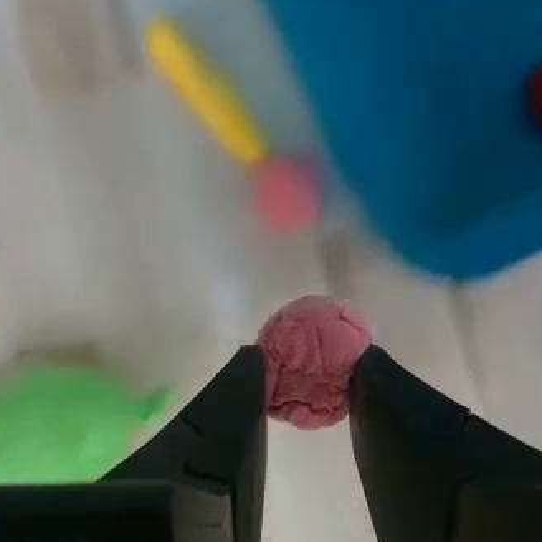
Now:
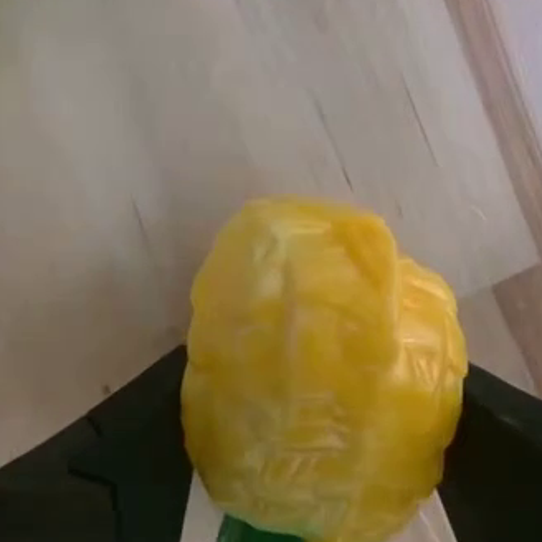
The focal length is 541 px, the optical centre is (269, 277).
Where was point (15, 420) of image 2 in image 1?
out of view
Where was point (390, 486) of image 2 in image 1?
out of view
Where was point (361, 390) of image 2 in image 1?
out of view
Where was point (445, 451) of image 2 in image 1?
on the gripper
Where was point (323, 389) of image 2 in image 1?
out of view
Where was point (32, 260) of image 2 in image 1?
out of view
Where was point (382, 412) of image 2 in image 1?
out of view
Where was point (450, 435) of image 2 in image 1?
on the gripper
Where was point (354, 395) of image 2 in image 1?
out of view
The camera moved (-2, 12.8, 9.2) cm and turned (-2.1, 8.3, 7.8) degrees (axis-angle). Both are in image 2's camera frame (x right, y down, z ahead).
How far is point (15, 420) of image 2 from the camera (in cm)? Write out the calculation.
Same point in image 1: out of view, so can't triangulate
Estimated depth ≈ 11.1 cm
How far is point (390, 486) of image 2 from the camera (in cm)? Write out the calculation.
Same point in image 1: out of view, so can't triangulate
Estimated depth ≈ 8.0 cm
